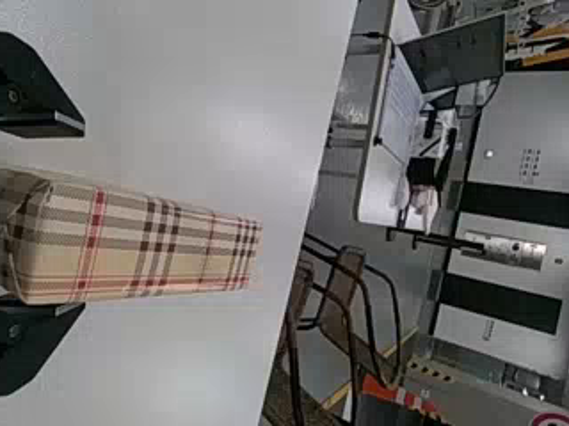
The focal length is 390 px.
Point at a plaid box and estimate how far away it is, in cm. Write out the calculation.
Location: (70, 240)
Edge pixels: (77, 301), (95, 185)
Size in the image = √((95 − 77)² + (301 − 185)²) = 117 px
Real size ≈ 3.1 cm
Depth = focal length × real size / size in the image = 390 × 3.1 / 117 = 10.3 cm
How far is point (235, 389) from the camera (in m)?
0.399
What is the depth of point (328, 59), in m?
0.433
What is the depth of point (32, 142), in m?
0.185
